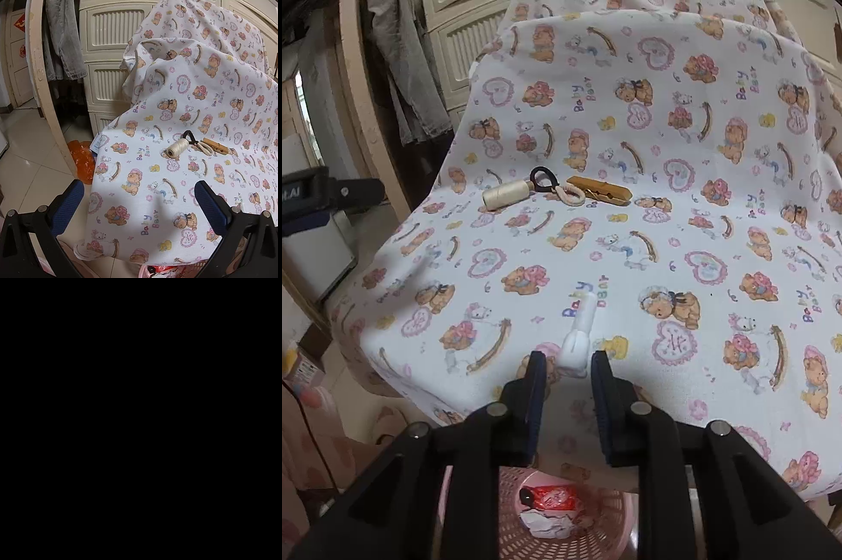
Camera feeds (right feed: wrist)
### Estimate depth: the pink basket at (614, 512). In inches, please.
Close to 9.4 in.

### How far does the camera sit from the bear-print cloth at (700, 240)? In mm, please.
Roughly 188 mm from the viewpoint.

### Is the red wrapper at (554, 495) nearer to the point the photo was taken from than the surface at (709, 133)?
no

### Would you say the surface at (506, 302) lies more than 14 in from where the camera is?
no

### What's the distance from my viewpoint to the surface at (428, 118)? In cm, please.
Somewhere near 49.1 cm.

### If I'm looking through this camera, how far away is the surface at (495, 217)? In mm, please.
257 mm, roughly.

